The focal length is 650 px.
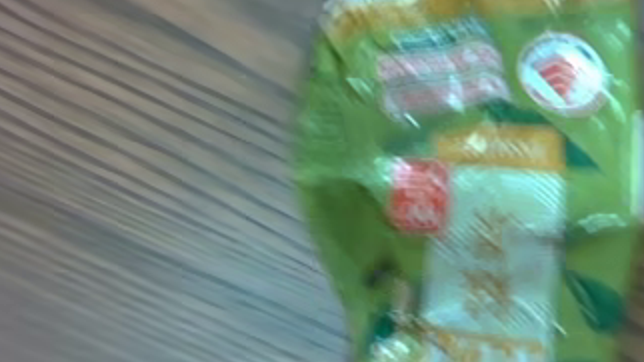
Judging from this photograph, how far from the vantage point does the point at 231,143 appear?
0.17 m

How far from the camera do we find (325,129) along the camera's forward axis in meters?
0.13

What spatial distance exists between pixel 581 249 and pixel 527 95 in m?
0.03

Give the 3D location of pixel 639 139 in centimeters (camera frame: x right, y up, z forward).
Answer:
(5.5, 0.8, 10.6)

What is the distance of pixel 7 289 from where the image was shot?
0.664ft

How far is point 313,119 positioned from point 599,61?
55 millimetres

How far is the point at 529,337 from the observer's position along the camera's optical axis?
0.383 ft

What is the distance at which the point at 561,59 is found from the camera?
107 mm

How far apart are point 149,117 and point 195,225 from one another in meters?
0.03

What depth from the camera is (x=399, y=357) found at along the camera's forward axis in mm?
127

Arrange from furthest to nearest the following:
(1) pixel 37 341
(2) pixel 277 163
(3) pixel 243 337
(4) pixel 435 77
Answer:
(1) pixel 37 341, (3) pixel 243 337, (2) pixel 277 163, (4) pixel 435 77

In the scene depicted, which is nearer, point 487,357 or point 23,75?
point 487,357

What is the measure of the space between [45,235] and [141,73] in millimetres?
58

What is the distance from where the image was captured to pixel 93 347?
0.666ft

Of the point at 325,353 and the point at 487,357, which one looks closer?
the point at 487,357

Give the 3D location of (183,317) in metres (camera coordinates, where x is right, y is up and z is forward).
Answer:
(-0.039, -0.039, 0.190)

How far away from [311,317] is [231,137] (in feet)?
0.17

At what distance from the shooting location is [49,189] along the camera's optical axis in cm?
18.5

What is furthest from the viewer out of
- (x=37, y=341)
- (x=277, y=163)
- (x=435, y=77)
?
(x=37, y=341)

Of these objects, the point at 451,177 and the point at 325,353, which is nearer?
the point at 451,177

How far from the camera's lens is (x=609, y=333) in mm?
114

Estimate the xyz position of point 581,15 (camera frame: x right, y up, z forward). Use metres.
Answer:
(0.043, 0.028, 0.105)

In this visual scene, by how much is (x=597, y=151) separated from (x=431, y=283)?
0.129ft
